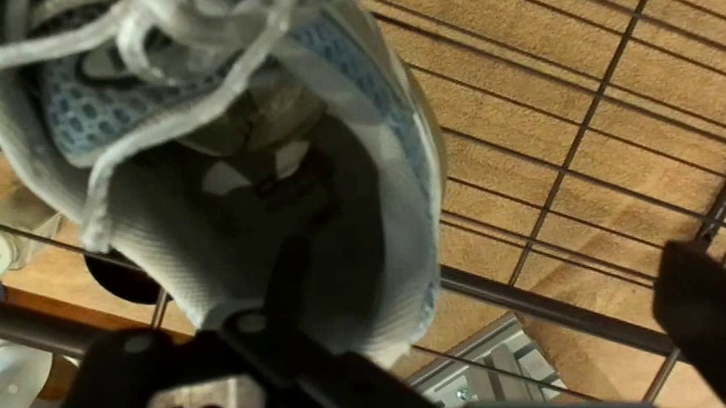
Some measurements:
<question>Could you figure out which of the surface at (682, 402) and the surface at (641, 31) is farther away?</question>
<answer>The surface at (682, 402)</answer>
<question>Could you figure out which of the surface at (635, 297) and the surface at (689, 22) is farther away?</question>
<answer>The surface at (635, 297)</answer>
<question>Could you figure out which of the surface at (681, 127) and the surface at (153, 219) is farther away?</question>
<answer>The surface at (681, 127)</answer>
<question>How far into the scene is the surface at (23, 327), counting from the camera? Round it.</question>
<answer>25 cm</answer>
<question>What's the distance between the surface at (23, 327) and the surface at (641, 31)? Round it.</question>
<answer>48 cm</answer>
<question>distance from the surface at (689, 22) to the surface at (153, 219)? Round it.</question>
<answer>50 cm</answer>
